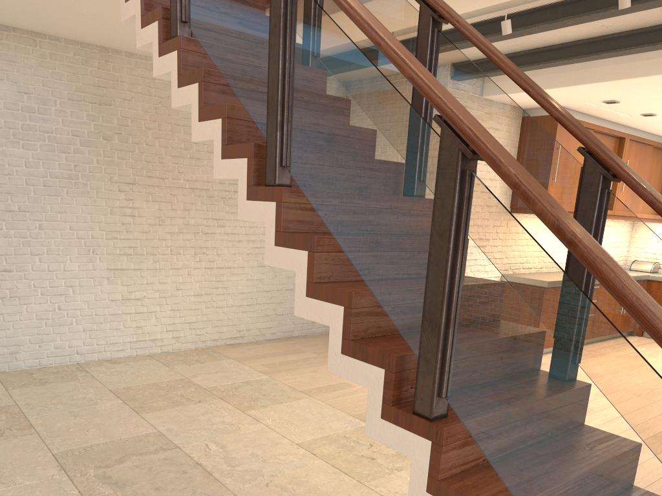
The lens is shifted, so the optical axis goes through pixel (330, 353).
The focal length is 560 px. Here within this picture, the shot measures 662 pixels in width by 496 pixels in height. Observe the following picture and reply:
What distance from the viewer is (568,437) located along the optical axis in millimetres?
1578

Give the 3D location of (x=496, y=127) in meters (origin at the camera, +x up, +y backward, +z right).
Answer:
(1.06, -2.64, 0.77)

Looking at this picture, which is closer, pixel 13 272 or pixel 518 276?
pixel 518 276

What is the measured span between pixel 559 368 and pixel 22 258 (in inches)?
191

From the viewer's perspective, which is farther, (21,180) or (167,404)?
(21,180)

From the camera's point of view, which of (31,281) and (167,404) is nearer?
(167,404)

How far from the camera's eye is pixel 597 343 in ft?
4.87

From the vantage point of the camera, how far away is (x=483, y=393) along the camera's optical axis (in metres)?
1.79

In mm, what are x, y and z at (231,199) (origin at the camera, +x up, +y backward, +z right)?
(1658, -6098, -1074)

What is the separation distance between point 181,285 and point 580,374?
5031mm

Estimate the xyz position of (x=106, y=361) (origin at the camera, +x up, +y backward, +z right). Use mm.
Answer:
(-89, -5562, -2217)

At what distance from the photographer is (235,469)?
137 inches

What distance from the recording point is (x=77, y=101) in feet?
16.3

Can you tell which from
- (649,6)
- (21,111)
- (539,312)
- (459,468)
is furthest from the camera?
(21,111)

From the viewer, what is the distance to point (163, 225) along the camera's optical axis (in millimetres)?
5688

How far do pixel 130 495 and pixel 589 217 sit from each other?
2.68 meters

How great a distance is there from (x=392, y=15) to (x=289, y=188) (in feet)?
4.51

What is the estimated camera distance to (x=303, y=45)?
2276 mm

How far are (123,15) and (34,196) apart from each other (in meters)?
2.03

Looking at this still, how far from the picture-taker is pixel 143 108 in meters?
5.31

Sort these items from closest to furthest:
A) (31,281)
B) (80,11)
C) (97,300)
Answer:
(80,11)
(31,281)
(97,300)

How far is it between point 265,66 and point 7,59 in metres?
3.31

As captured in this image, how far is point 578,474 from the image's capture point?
1.57 meters
